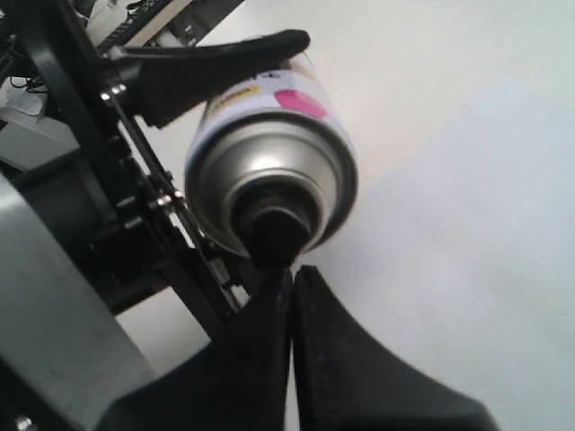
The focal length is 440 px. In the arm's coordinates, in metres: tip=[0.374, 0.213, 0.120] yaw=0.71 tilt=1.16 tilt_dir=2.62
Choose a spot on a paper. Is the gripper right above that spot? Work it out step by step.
Paper: at (450, 260)
Going straight down, the gripper lands at: (462, 423)
Gap right in the picture ≈ 0.014 m, after correcting for the viewing angle (in raw pixels, the point is left of the landing spot)
Gap up in the picture ≈ 0.083 m
Picture right, in the arm's axes = (cos(yaw), sin(yaw)) = (cos(0.71), sin(0.71)) = (0.758, 0.652)
Picture up, in the arm's axes = (-sin(yaw), cos(yaw)) = (-0.652, 0.758)
Move = gap right · picture right + gap up · picture up = 0.014 · (0.758, 0.652) + 0.083 · (-0.652, 0.758) = (-0.044, 0.072) m
Goal = tip + move = (0.374, 0.213) + (-0.044, 0.072) = (0.330, 0.285) m
Length of the move = √((-0.044)² + 0.072²) = 0.084 m
Lined up (within 0.02 m)? 0.084 ≥ 0.02, so no
